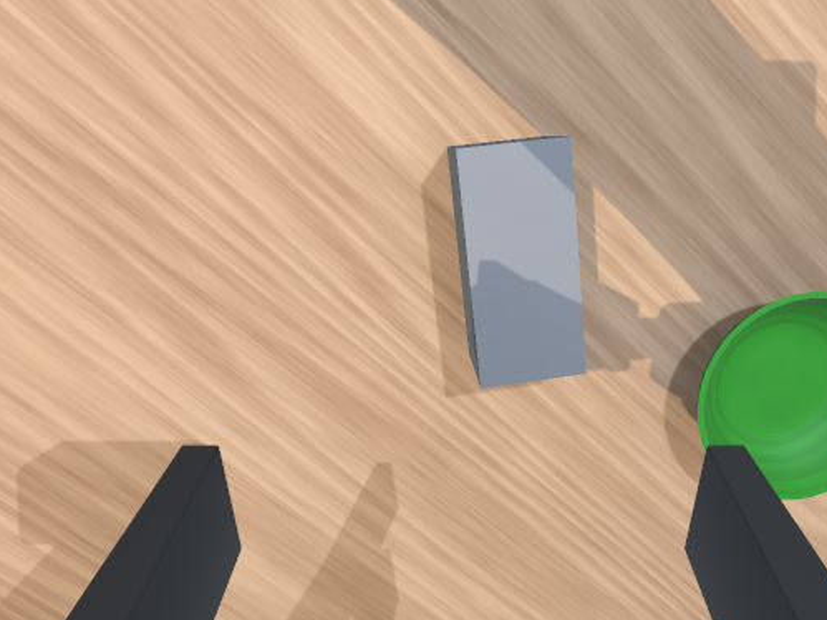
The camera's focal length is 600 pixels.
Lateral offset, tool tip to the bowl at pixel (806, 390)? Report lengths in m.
right by 0.175 meters
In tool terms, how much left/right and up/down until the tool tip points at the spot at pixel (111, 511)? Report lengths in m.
left by 0.164 meters / down by 0.149 meters
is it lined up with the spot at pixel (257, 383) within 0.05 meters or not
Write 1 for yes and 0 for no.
0
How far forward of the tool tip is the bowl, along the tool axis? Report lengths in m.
about 0.174 meters
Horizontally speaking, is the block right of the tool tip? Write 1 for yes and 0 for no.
1
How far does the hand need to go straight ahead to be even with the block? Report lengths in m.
about 0.141 meters
